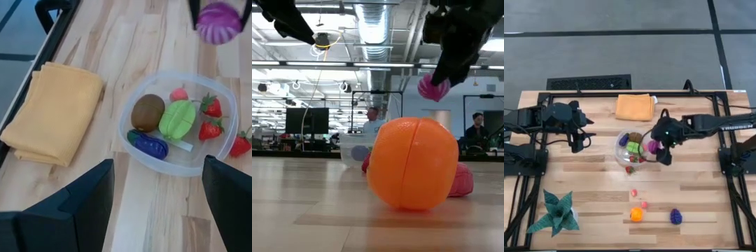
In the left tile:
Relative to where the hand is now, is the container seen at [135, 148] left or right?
left
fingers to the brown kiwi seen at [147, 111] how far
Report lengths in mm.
249 millimetres
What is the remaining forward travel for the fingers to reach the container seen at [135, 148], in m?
0.197 metres
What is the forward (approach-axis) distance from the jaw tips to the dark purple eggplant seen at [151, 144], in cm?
21.6 centimetres
